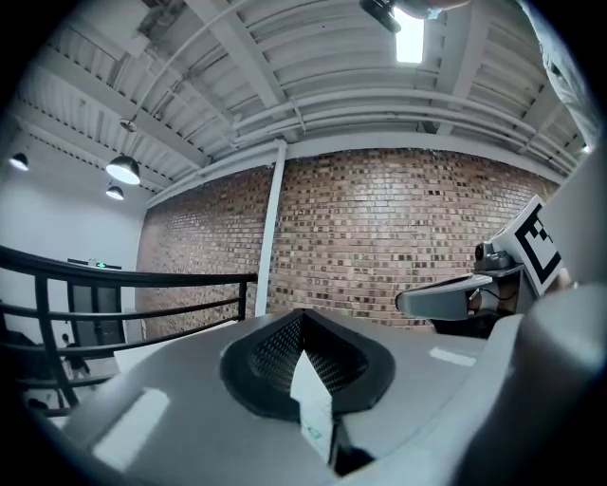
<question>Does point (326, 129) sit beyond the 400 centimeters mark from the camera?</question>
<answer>no</answer>
